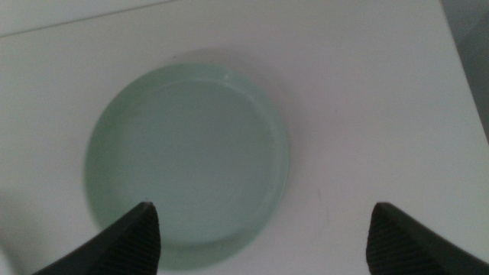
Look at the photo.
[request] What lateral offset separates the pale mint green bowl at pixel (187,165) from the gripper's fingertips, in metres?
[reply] 0.058 m to the left
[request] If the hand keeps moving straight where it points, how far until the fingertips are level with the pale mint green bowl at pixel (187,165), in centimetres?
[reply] 18.8 cm
